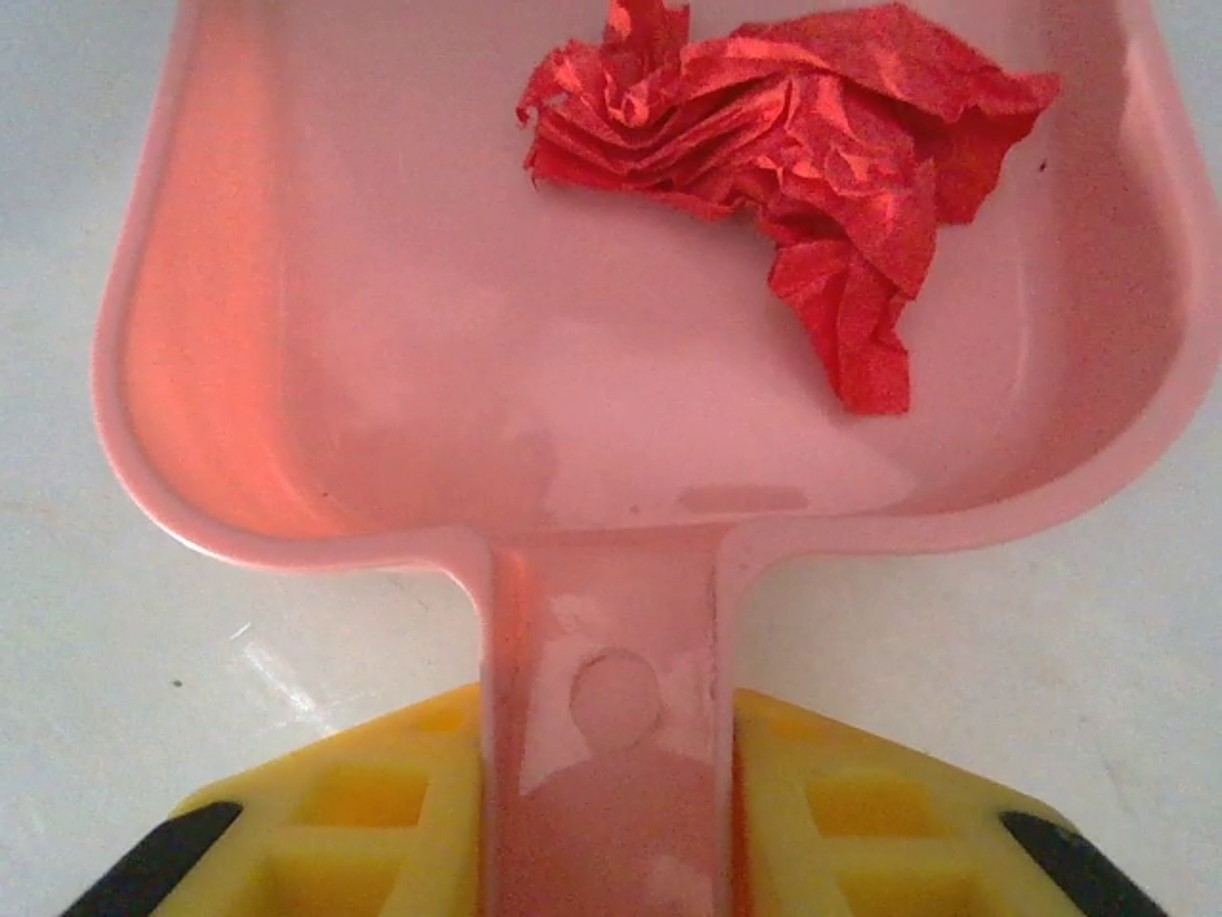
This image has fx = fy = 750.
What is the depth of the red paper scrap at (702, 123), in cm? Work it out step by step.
True span ≈ 6.5 cm
Edges: (553, 52), (934, 233)
Apparent span = √((934 − 553)² + (233 − 52)²) = 422 px
Distance = focal length × true span ÷ apparent span = 750 × 6.5 ÷ 422 = 11.6 cm
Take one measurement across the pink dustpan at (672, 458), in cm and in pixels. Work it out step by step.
True span ≈ 11.6 cm
Edges: (111, 458), (1152, 458)
Apparent span = 1152 − 111 = 1041 px
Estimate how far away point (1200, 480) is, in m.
0.108
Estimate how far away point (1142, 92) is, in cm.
9.6
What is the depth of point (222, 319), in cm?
11.6
